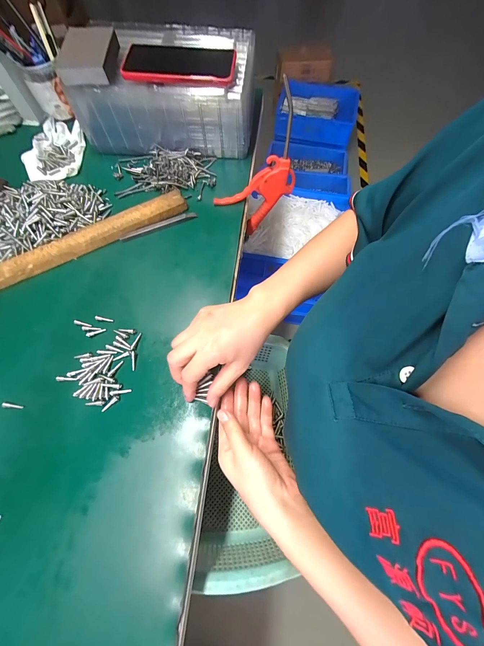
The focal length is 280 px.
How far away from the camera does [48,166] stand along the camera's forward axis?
46.9 cm

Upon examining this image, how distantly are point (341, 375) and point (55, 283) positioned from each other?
40.3 cm

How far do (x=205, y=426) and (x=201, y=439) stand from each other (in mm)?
14

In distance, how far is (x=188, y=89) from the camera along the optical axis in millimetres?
392

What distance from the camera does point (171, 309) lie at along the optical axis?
0.383 m

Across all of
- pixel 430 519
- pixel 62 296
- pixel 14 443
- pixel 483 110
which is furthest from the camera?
pixel 62 296

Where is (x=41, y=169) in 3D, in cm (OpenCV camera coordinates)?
(-33.8, -25.9, 46.7)

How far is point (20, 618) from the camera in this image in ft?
0.836

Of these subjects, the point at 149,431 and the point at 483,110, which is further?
the point at 149,431

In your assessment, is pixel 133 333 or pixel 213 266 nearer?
pixel 133 333

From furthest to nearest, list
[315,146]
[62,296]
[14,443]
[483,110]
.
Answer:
[315,146] > [62,296] > [14,443] > [483,110]

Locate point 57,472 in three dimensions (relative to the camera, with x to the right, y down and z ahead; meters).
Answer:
(-0.203, 0.164, 0.303)

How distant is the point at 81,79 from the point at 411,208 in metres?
0.460

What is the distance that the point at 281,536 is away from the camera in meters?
0.256

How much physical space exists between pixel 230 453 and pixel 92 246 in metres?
0.345

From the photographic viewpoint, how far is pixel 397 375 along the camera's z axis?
17.7 cm

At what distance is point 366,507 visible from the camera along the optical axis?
0.173 m

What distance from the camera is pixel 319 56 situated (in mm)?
1321

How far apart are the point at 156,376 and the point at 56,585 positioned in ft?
0.695

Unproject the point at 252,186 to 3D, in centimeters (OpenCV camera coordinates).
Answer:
(1.6, -20.8, 42.3)

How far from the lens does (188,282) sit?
0.401 meters

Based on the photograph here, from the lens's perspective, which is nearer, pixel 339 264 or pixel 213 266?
pixel 339 264

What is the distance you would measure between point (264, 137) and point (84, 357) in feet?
4.440
